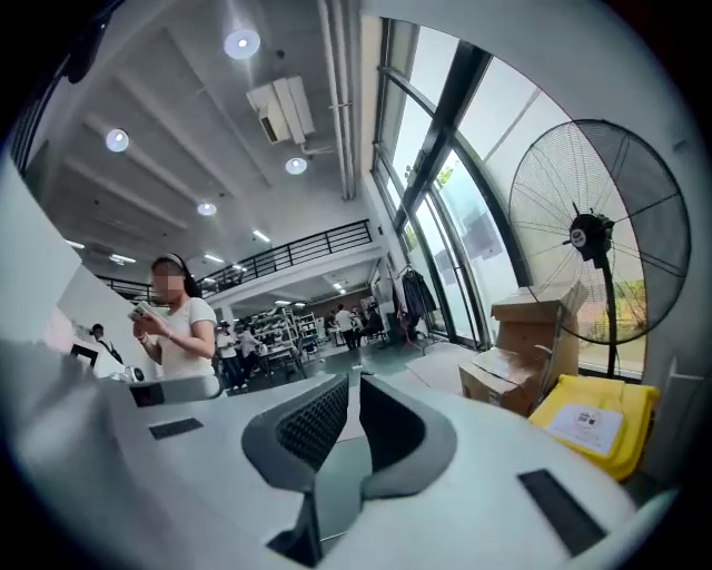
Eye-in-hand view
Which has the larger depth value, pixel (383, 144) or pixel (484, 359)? pixel (383, 144)
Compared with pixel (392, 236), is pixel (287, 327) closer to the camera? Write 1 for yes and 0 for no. 0
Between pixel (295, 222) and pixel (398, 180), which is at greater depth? pixel (295, 222)
